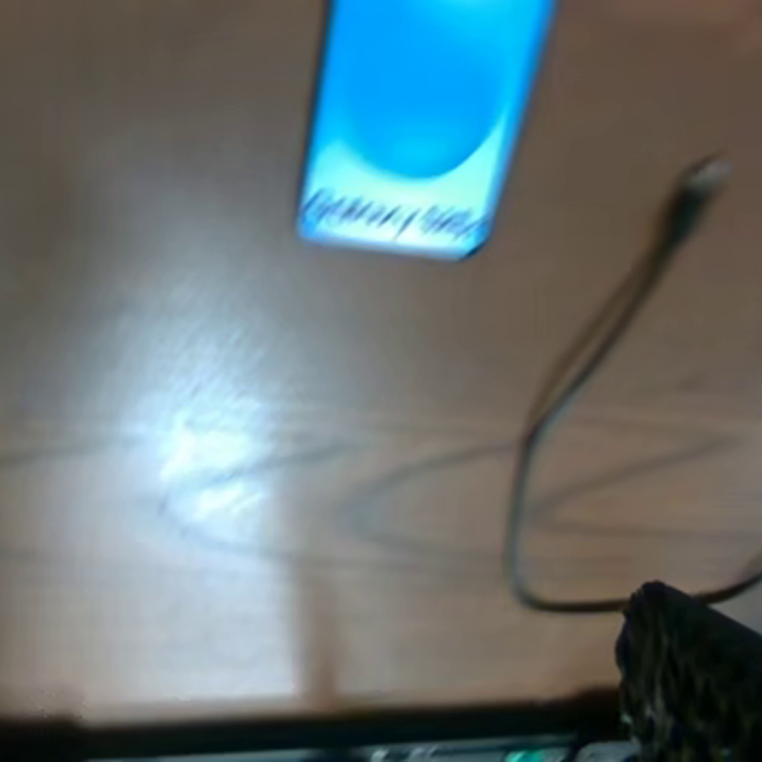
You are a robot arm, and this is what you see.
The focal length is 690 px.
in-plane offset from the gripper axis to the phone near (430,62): 4.6 cm right, 6.7 cm up
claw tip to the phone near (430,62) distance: 20.3 cm
